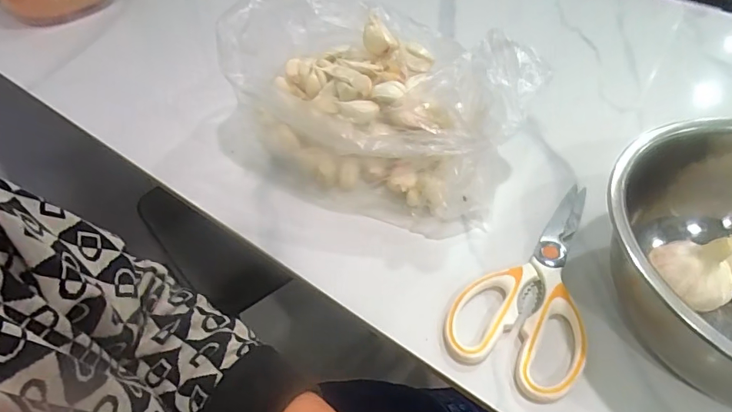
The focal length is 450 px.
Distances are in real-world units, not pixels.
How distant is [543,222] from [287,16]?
0.982 ft

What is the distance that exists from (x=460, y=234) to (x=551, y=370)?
0.421 feet

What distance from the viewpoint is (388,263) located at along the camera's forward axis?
0.363m

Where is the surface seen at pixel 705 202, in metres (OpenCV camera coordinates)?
(0.271, -0.003, 0.344)

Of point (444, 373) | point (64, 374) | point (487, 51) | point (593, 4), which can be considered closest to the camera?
point (64, 374)

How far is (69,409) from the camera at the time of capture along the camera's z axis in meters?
0.214

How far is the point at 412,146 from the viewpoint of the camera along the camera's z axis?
349 millimetres

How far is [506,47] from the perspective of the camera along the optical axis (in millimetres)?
362

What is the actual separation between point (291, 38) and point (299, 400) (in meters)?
0.321

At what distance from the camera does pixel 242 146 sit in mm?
464

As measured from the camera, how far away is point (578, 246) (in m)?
0.362

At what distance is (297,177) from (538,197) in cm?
22.0

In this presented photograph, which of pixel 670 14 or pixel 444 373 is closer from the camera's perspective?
pixel 444 373

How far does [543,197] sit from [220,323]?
0.285 metres

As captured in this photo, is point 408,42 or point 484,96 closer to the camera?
point 484,96

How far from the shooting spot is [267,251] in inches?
14.70

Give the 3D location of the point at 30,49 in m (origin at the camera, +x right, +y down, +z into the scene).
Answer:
(-0.400, -0.186, 0.582)

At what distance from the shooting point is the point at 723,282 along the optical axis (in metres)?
0.291

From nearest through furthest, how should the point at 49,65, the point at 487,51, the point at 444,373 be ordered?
the point at 444,373
the point at 487,51
the point at 49,65

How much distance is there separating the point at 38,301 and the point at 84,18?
572 millimetres

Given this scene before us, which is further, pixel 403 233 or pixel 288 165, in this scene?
pixel 288 165

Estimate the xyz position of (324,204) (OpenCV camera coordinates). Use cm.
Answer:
(-3.6, -0.1, 40.6)

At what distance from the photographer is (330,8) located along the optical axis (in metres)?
0.436
